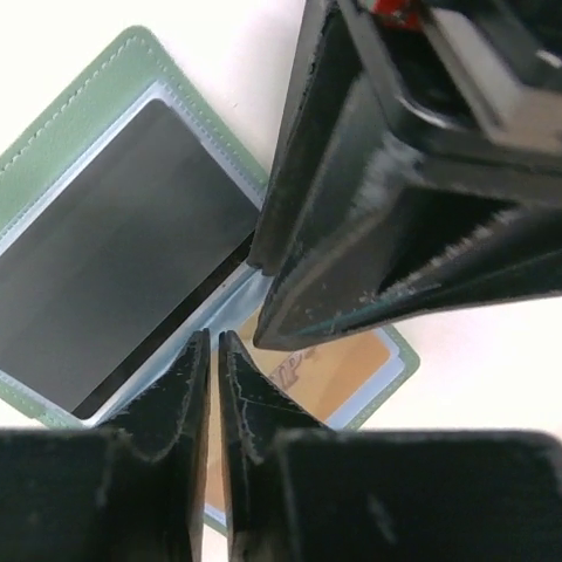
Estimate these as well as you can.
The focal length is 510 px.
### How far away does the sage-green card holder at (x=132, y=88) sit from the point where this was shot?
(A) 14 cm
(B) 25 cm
(A) 14 cm

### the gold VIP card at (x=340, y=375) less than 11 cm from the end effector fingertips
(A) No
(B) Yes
(B) Yes

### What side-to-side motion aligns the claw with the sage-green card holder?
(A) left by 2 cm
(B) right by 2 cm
(A) left by 2 cm

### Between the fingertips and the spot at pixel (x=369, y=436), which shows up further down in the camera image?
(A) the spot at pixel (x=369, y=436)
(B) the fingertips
(A) the spot at pixel (x=369, y=436)

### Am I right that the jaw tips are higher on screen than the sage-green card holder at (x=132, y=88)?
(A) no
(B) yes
(A) no

